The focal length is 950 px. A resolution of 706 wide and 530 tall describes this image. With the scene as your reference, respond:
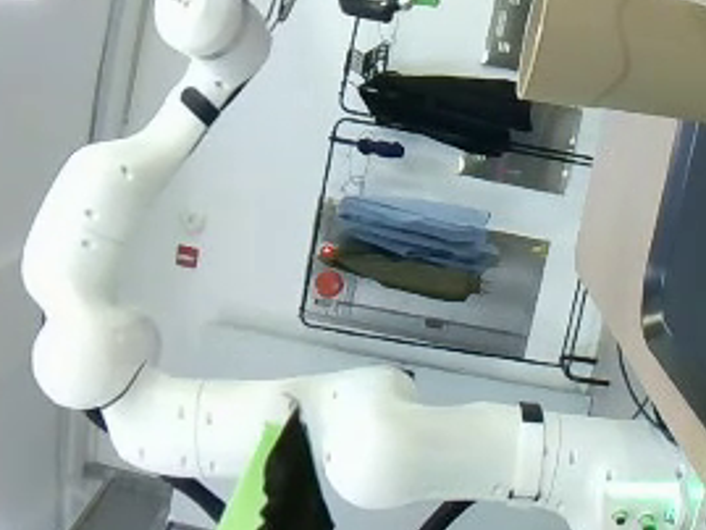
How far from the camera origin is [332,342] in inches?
176.32

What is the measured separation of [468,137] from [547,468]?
10.478 ft

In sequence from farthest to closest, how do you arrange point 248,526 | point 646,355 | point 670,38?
point 646,355 > point 670,38 > point 248,526

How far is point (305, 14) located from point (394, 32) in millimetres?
424

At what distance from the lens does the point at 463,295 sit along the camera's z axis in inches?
163.73

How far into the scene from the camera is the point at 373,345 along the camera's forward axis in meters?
4.46

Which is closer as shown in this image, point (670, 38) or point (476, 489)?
point (670, 38)

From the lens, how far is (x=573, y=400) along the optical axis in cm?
439.7

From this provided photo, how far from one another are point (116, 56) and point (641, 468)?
12.002ft

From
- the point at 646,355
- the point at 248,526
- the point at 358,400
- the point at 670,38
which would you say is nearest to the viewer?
the point at 248,526

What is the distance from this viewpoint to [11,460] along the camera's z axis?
387.2 centimetres

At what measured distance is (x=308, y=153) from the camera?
436.5 cm

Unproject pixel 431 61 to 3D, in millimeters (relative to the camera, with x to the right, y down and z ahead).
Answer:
(343, -916, 4235)

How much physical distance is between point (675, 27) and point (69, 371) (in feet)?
2.35

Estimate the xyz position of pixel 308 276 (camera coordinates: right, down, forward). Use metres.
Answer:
(-0.211, 0.057, 4.443)

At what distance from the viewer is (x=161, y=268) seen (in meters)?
4.52

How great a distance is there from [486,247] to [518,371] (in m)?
0.67

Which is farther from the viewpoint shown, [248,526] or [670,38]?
[670,38]

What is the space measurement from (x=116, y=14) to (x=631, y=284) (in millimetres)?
3650

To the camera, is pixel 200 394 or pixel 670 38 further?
pixel 200 394

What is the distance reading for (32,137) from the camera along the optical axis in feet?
11.61

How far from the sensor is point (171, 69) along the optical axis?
4.35m

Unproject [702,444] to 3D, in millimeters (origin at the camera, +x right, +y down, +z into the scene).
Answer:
(214, 116, 563)
